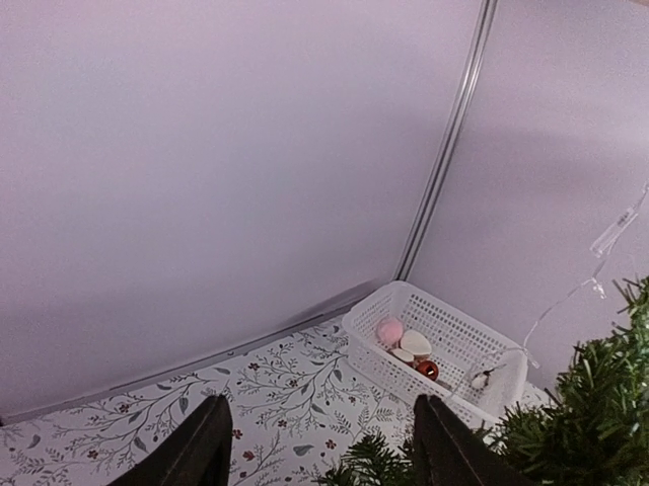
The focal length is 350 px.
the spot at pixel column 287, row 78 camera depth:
17 in
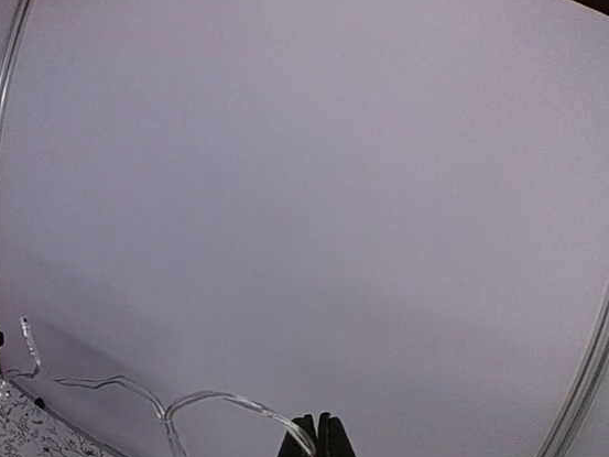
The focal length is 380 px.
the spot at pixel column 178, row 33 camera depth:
20 in
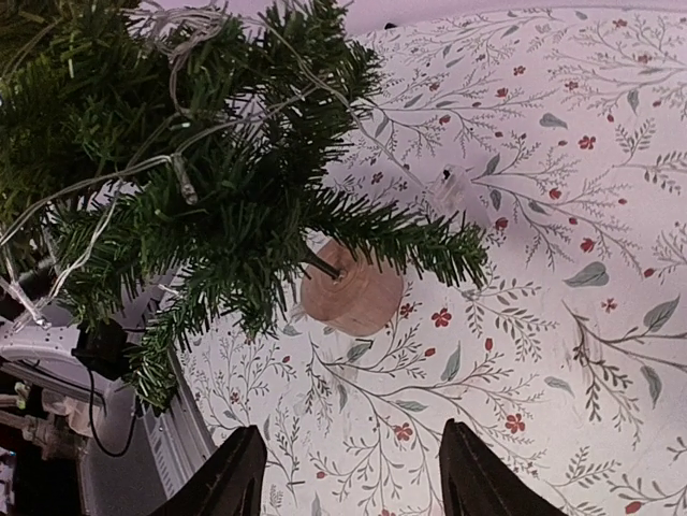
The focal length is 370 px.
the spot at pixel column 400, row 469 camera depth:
10 in
